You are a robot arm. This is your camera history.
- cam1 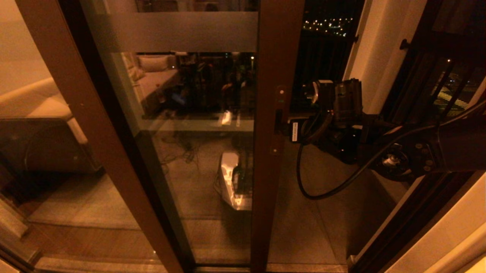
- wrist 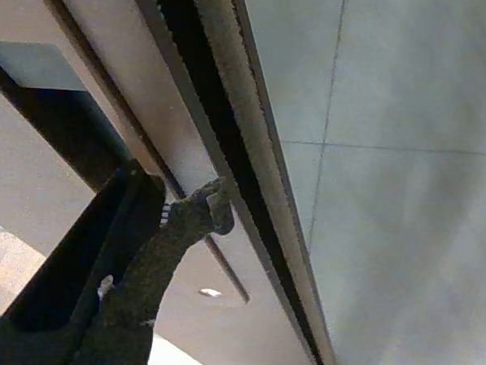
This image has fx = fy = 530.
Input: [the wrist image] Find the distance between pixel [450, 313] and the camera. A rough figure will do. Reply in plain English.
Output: I'd estimate 102 cm.
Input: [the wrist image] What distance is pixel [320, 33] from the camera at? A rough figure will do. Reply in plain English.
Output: Around 143 cm.
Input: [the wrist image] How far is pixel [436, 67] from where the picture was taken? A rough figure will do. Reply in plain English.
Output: Somewhere near 129 cm.
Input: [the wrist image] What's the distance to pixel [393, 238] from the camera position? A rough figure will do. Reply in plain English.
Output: I'd estimate 113 cm.
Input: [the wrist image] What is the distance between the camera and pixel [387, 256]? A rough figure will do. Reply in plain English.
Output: Approximately 111 cm.
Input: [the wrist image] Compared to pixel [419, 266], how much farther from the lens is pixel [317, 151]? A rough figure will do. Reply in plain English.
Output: It's 19 cm farther away.
